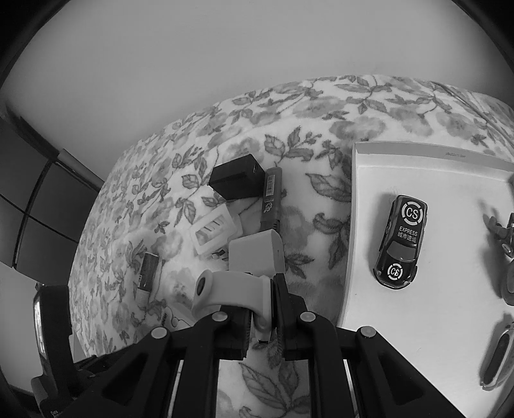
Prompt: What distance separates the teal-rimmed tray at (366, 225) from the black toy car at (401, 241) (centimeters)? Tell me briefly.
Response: Roughly 4.3cm in a straight line.

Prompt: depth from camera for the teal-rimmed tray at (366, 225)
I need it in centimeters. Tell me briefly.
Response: Somewhere near 15.1cm.

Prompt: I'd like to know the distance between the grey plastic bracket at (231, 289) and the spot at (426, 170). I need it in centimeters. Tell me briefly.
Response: I get 20.3cm.

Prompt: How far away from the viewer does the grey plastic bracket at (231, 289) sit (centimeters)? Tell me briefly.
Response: It's roughly 9.2cm from the lens.

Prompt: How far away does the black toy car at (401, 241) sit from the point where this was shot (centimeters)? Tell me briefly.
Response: Roughly 11.0cm from the viewpoint.

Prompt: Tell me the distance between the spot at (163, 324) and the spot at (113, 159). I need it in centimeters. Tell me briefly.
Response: Best guess: 110.3cm.

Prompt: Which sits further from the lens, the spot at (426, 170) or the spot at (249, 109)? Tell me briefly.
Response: The spot at (249, 109).

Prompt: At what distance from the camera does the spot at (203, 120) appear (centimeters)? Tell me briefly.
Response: Around 37.5cm.

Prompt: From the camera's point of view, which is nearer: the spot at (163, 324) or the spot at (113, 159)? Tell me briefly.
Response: Should be the spot at (163, 324).

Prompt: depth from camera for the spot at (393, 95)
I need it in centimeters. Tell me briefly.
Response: Looks like 19.2cm.

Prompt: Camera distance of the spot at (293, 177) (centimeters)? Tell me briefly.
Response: It's about 20.7cm away.

